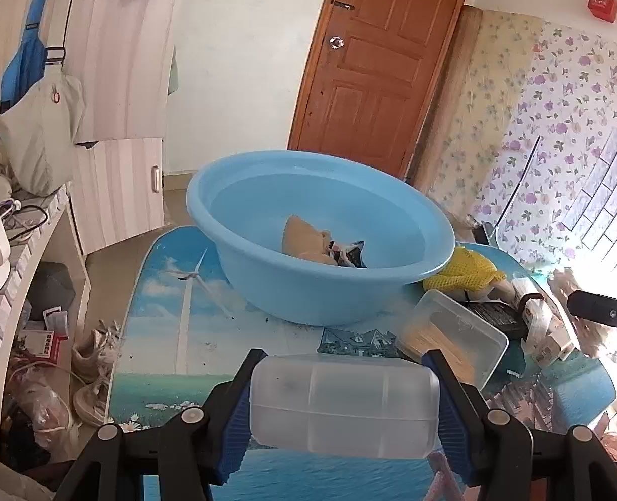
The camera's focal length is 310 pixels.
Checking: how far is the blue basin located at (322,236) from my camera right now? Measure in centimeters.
It's 31.0 cm away.
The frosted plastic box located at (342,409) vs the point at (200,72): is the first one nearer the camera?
Yes.
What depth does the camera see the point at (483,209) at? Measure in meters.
The point at (483,209) sits about 1.550 m away.
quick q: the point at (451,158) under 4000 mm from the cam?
Yes.
